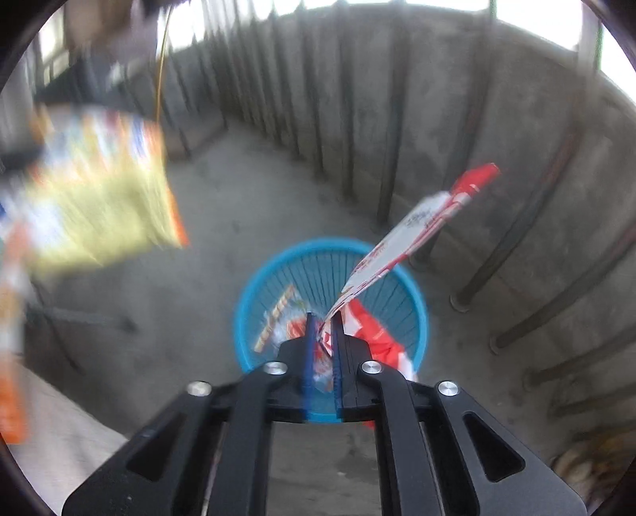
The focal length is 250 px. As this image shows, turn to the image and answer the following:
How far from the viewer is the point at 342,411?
0.213 feet

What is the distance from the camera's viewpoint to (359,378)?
75mm

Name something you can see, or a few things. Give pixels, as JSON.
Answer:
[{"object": "red-and-white snack bag", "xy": [402, 242]}, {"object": "blue basket", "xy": [245, 313]}]

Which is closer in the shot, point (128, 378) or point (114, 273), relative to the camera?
point (128, 378)

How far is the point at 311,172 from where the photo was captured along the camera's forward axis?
791 millimetres

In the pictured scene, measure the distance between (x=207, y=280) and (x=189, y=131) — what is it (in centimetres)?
75.6

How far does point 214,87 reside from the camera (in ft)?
3.686

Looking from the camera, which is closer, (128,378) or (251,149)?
(128,378)

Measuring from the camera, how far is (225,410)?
0.063 meters

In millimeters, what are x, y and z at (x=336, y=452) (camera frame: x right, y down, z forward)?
(30, 350, 348)

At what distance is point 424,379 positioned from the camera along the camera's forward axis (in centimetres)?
40.6

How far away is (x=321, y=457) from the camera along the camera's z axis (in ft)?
1.128

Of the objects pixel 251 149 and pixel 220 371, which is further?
pixel 251 149

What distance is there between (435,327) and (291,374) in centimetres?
47.2

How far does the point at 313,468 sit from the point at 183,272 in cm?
57.1

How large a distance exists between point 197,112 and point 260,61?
0.550 metres

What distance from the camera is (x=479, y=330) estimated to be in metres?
0.441

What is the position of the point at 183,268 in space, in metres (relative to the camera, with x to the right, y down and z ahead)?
(-0.378, 0.019, 0.607)
